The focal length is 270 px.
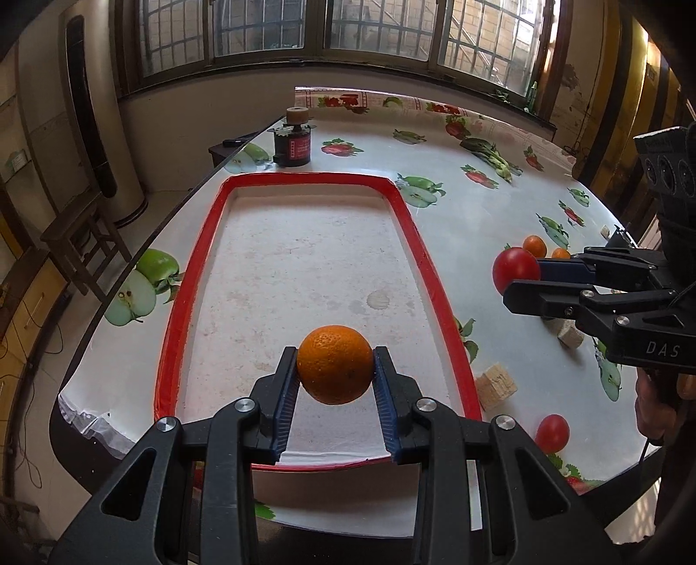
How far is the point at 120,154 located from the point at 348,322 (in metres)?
1.940

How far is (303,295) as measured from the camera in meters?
0.225

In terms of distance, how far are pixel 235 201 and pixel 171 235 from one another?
0.316 feet

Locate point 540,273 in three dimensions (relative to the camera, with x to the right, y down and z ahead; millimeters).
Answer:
(131, -7, 133)

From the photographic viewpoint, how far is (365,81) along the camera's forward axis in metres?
1.057

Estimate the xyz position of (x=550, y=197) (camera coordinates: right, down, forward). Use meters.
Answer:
(0.496, -0.202, 0.440)

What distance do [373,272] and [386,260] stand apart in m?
0.023

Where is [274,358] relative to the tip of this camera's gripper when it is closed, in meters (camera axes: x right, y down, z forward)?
(-0.043, 0.019, 0.056)

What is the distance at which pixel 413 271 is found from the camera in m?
0.253

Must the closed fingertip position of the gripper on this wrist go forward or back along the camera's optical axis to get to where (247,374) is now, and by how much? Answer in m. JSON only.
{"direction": "forward", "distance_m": 0.046}

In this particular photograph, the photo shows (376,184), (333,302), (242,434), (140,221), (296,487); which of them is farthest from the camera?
(140,221)

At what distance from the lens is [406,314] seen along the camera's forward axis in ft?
0.726

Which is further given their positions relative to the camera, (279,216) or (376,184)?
(376,184)

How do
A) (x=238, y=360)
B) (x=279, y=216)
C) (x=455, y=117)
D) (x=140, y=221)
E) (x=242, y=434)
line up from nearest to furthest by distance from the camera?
(x=242, y=434), (x=238, y=360), (x=279, y=216), (x=455, y=117), (x=140, y=221)

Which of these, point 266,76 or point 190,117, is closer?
point 266,76

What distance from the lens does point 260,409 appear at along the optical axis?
8.0cm

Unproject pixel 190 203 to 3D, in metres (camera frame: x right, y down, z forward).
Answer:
(-0.170, -0.096, 0.274)

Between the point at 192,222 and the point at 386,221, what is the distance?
22.3cm

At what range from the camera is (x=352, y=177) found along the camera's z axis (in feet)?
1.029

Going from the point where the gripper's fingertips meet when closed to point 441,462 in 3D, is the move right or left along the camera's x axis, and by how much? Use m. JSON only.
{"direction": "right", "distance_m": 0.029}

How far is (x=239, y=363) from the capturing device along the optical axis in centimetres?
18.1

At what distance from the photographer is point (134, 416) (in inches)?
5.53

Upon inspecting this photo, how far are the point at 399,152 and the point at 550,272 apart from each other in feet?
1.338

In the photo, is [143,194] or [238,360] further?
[143,194]

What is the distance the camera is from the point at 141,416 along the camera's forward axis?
0.142 metres

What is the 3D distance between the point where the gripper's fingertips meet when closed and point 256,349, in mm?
84
